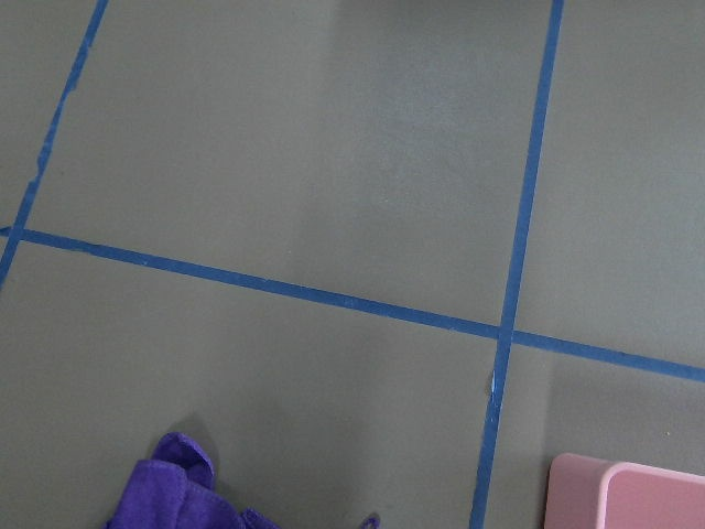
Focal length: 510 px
Find the depth of point (523, 144). A rough figure will do.
0.42 meters from the camera.
Please report the distance between the lens and point (689, 316). A rough figure will do.
Somewhere near 0.39 meters.
Depth to point (261, 443), please. A rough figure will do.
The camera is 0.38 meters from point (261, 443).
Point (333, 154) is how far from the camera? A rough figure will do.
Approximately 0.42 meters.
depth from camera for point (261, 202)
A rough figure will do.
0.42 meters or so.
